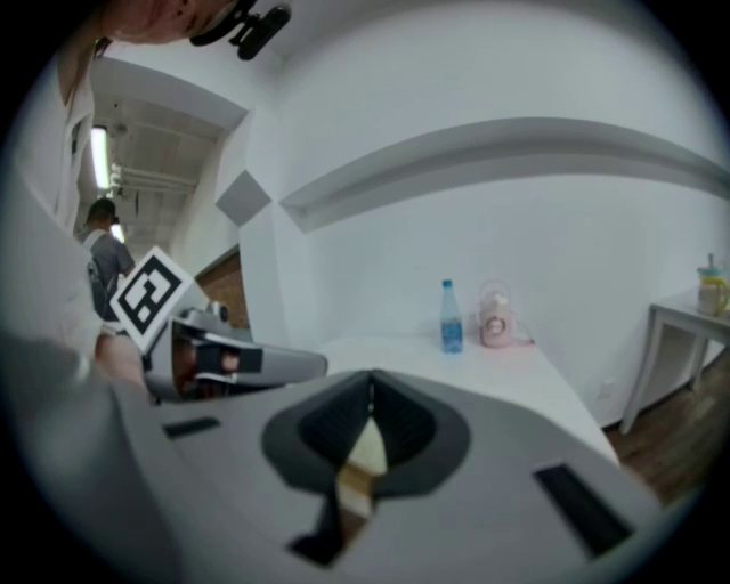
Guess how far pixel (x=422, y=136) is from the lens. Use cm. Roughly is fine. Approx. 45 centimetres.
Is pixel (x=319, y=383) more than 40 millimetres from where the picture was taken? Yep.
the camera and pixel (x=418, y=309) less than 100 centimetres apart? Yep.
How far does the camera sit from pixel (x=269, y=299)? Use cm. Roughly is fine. Approx. 78 centimetres.
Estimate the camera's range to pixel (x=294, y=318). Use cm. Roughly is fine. Approx. 78 centimetres.
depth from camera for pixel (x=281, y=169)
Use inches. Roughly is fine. Approx. 28 inches.
